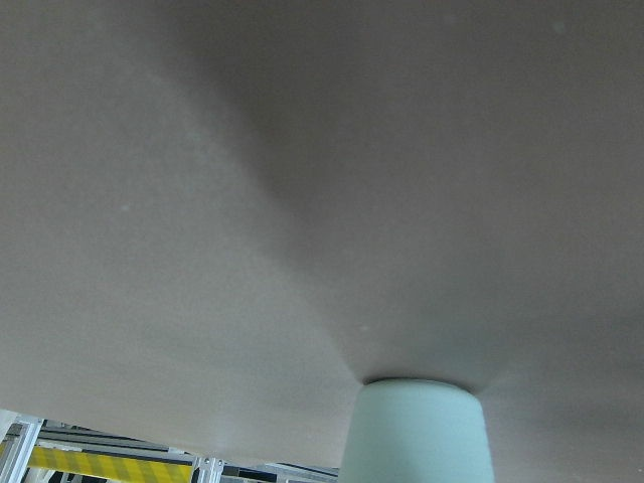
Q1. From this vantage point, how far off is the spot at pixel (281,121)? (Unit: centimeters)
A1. 7.5 centimeters

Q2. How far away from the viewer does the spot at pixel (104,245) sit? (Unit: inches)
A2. 4.9 inches

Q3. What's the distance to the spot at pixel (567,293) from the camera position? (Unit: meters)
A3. 0.115 meters

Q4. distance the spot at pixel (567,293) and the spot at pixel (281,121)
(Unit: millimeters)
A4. 84 millimeters

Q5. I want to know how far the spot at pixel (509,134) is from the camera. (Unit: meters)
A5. 0.071 meters

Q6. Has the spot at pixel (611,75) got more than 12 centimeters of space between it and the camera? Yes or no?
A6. no

